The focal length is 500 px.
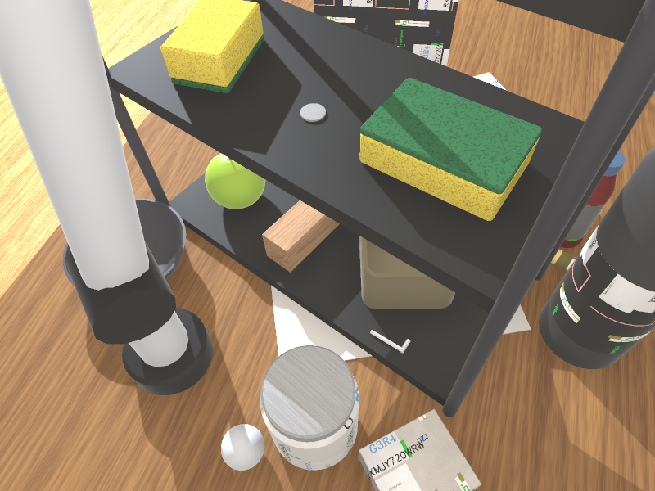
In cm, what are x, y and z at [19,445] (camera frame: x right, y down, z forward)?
(-30.1, 19.6, 48.6)

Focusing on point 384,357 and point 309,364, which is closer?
point 309,364

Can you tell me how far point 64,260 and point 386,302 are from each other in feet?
1.18

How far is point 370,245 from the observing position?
0.59m

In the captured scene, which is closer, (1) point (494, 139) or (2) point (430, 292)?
(1) point (494, 139)

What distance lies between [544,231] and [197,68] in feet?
1.07

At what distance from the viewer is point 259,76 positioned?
0.46 metres

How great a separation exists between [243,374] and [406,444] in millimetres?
181

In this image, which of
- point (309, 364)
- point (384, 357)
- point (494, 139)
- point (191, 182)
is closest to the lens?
point (494, 139)

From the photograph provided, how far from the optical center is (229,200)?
1.935 feet

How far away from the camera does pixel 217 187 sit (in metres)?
0.58

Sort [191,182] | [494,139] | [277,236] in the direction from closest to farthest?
[494,139], [277,236], [191,182]

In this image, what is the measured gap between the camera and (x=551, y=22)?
0.87 metres

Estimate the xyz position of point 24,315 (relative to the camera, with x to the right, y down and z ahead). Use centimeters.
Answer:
(-34.8, 8.0, 57.0)

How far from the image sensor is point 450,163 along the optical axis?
341mm

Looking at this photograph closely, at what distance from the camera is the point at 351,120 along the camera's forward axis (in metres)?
0.42

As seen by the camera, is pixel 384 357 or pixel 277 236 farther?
pixel 277 236

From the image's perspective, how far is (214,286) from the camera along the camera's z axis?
1.915 ft

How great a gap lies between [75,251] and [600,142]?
324 mm

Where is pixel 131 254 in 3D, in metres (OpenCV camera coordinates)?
(-0.142, 0.006, 0.361)

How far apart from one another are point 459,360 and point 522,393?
7.0 cm

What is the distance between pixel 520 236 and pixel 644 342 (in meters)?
0.29

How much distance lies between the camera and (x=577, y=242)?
1.940 ft
